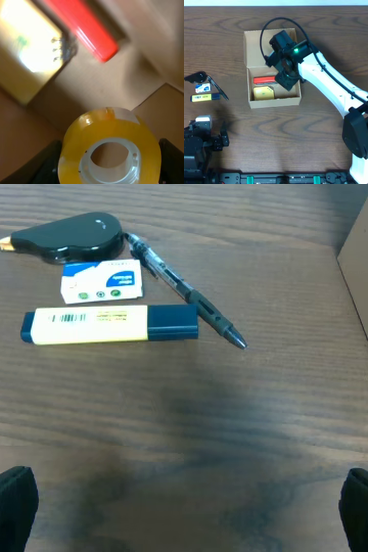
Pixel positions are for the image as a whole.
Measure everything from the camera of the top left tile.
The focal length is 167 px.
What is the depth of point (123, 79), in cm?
18.3
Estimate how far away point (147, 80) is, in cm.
18.5
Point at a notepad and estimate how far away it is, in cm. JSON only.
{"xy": [17, 51], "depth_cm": 15.6}
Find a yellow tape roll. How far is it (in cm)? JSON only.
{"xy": [109, 138], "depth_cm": 7.9}
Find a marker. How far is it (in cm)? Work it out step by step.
Position in the image: (86, 28)
Opposite edges: (73, 32), (94, 14)
Size in the image = sqrt((94 - 73)^2 + (32 - 14)^2) = 28 px
Physical size: about 2.1 cm
Depth = focal length * physical size / size in the image = 167 * 2.1 / 28 = 12.5 cm
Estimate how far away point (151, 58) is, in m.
0.159
